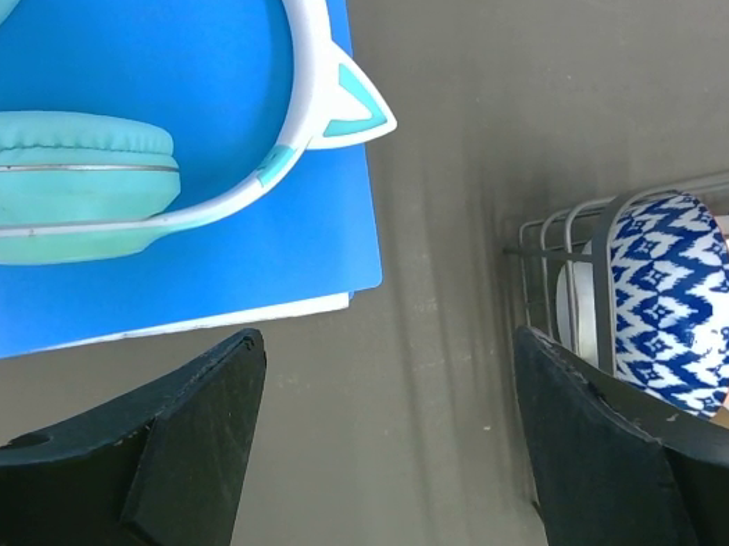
The teal cat-ear headphones at (45,186) is positioned to the gripper's left.
For the fingertips to be even with the teal cat-ear headphones at (45,186), the arm must advance 5.9 cm.
